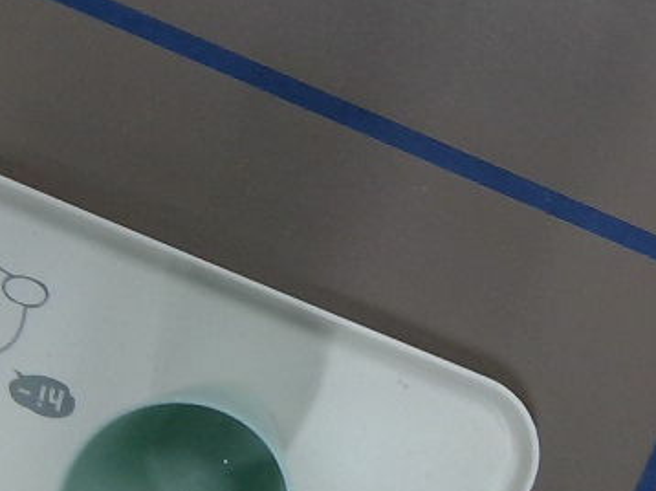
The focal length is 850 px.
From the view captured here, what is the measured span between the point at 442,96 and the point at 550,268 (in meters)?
0.088

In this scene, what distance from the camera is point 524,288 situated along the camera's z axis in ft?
1.189

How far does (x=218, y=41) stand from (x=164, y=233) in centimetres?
8.5

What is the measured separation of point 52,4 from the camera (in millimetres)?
360

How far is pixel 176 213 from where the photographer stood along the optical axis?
0.362m

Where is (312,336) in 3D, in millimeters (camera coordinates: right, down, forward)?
(-7, 39, 360)

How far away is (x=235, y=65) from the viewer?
36.1 cm

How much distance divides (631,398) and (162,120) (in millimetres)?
235

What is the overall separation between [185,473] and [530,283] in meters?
0.168

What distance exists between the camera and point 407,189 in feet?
1.187

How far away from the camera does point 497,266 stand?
36.2 centimetres

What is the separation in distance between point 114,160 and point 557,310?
20.0 centimetres

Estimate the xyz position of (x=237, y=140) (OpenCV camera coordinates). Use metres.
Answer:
(-0.038, -0.045, 0.361)

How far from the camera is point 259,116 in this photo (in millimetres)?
361

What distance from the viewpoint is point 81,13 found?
36.1 centimetres

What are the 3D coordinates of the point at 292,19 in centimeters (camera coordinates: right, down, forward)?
(-1.5, -9.6, 36.1)

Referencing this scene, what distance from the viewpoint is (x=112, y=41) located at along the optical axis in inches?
14.20
